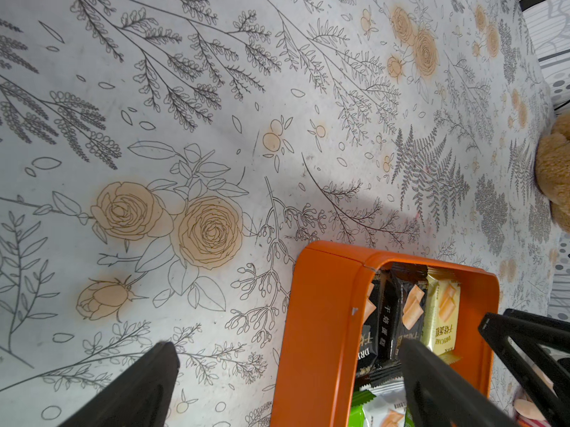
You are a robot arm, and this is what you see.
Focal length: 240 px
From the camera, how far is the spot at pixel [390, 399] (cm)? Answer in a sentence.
From the viewpoint of this photo, the spot at pixel [390, 399] is 18.0 centimeters away.
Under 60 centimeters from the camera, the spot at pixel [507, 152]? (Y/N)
Y
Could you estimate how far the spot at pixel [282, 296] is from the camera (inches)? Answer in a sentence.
From the viewpoint of this photo, the spot at pixel [282, 296] is 6.5 inches away.
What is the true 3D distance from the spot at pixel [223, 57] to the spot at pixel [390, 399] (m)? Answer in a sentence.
A string stretched from the spot at pixel [223, 57] to the spot at pixel [390, 399] would measure 0.246 meters.
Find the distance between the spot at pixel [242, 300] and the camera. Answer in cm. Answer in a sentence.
The distance from the camera to the spot at pixel [242, 300] is 14.8 centimeters.
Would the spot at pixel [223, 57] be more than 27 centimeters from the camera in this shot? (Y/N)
N
